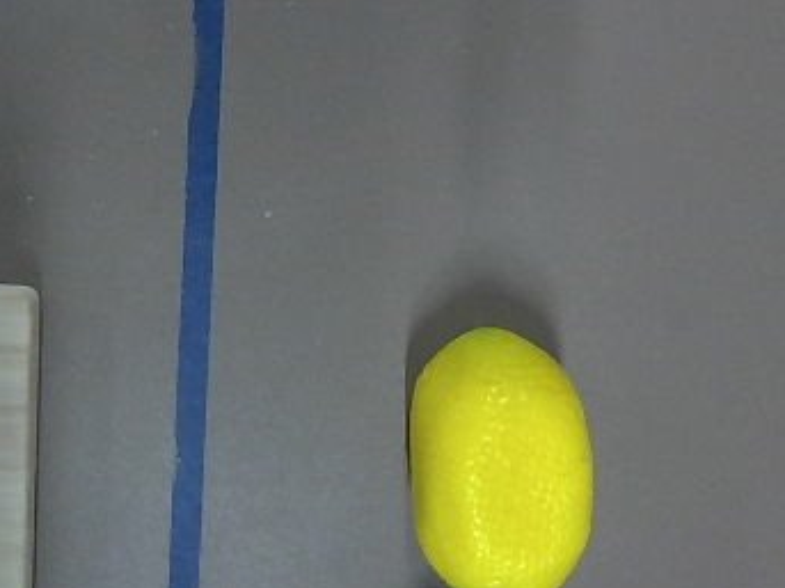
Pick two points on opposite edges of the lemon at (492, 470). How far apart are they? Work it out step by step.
Actual size ≈ 5.3 cm
Endpoints: (410, 470), (591, 470)
Size in pixels = 591 − 410 = 181 px
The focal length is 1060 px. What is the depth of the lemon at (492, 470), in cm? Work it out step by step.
Depth = focal length × actual size / size in pixels = 1060 × 5.3 / 181 = 31.0 cm
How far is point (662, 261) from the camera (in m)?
0.346
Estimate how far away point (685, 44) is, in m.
0.342
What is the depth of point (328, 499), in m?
0.348
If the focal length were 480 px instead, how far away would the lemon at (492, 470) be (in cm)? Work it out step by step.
Depth = focal length × actual size / size in pixels = 480 × 5.3 / 181 = 14.1 cm
